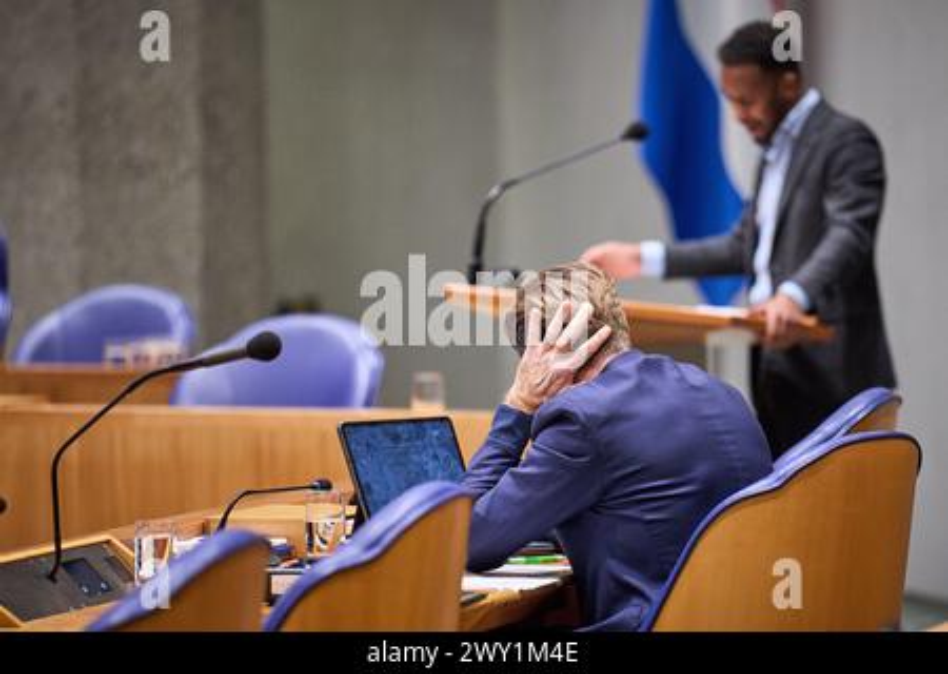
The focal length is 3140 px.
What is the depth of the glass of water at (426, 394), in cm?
949.2
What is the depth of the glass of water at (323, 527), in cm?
556.6
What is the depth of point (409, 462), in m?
5.89
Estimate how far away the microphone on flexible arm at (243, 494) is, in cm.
600.8
